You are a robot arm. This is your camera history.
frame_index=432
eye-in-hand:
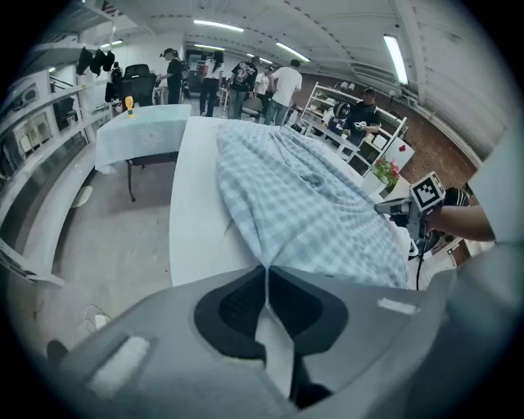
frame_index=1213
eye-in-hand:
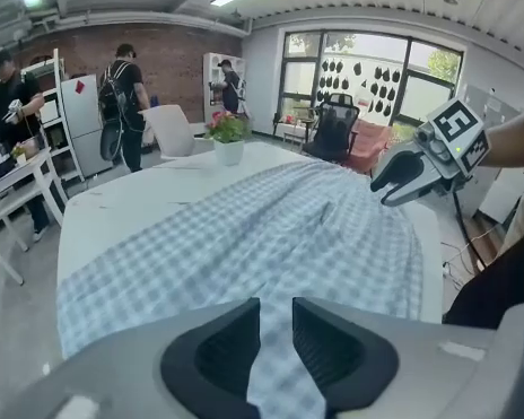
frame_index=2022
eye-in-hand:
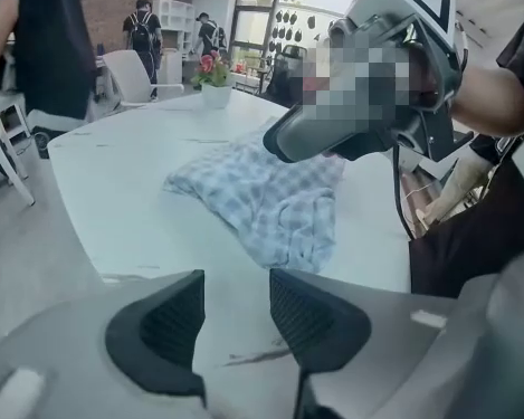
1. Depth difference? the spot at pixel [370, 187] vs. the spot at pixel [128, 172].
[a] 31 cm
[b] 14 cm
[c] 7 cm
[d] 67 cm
b
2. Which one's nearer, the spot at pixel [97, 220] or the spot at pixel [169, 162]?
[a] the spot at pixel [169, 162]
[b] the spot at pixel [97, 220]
b
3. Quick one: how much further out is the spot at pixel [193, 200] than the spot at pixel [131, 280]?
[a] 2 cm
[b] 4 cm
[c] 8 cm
c
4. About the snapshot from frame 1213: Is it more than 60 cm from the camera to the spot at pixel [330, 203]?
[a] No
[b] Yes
a
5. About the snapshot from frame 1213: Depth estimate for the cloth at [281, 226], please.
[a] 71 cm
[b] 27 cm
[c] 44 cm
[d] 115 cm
b
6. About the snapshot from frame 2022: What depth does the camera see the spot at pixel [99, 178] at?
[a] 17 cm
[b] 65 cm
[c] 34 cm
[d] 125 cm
a
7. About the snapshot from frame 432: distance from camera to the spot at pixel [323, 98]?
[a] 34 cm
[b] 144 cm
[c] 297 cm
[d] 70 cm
c
